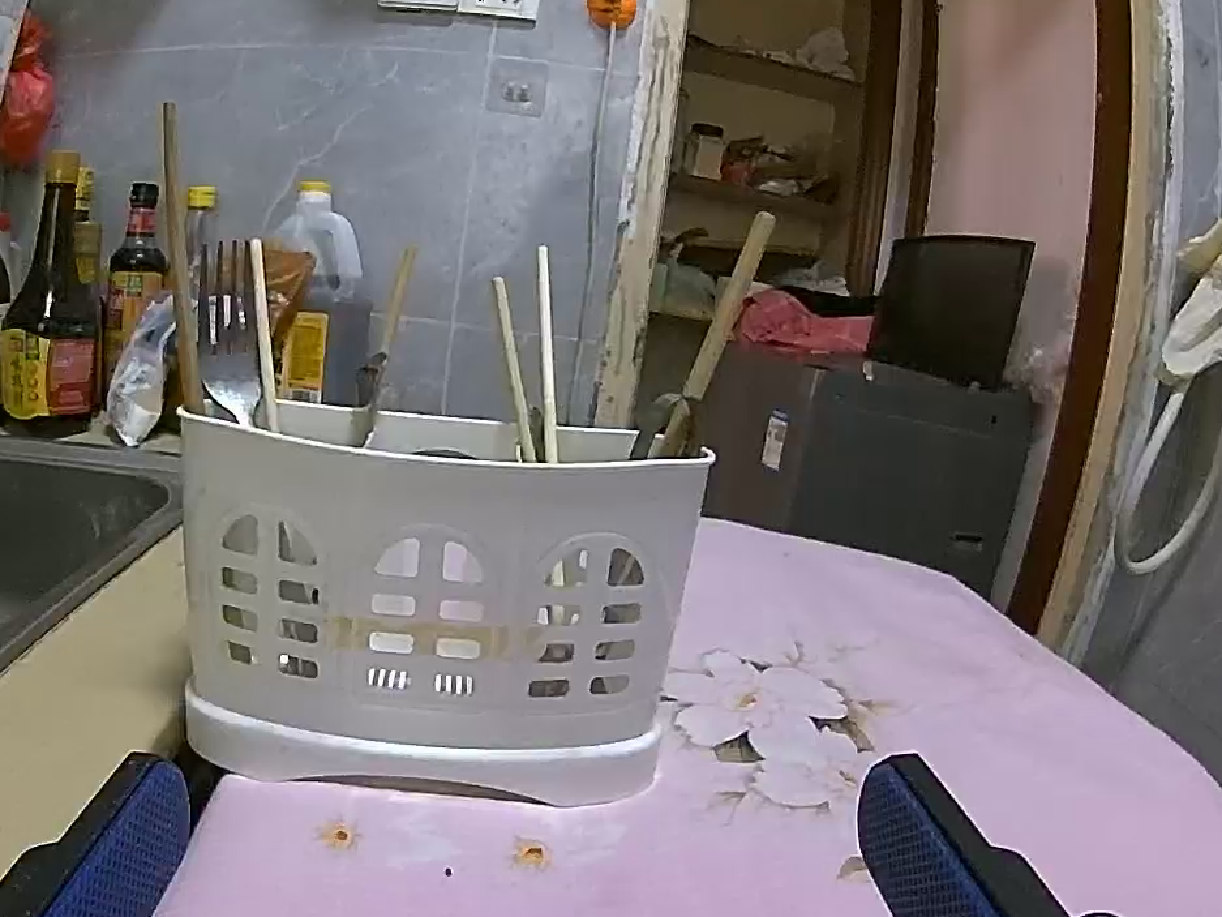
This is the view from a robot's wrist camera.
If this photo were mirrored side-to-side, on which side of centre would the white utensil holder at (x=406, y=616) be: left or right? Right.
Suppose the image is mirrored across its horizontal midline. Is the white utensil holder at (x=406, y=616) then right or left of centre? Left.
